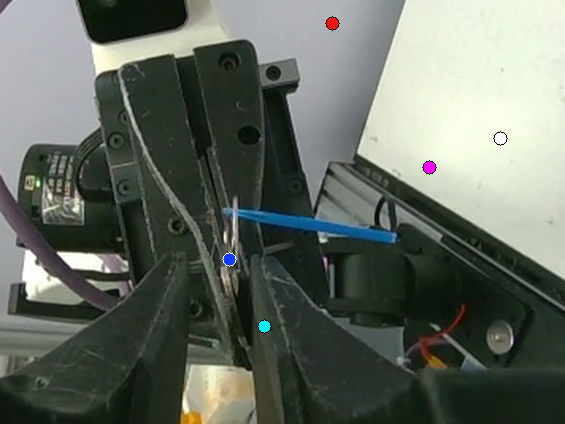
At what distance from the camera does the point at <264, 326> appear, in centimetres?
About 10.3 centimeters.
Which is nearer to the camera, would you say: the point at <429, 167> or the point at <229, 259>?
The point at <229, 259>, it seems.
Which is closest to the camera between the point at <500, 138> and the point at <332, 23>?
Should be the point at <500, 138>.
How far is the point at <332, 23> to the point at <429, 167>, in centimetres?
24.7 centimeters or so.
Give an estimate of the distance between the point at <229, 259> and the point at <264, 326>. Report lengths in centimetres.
Around 6.5 centimeters, point to point.
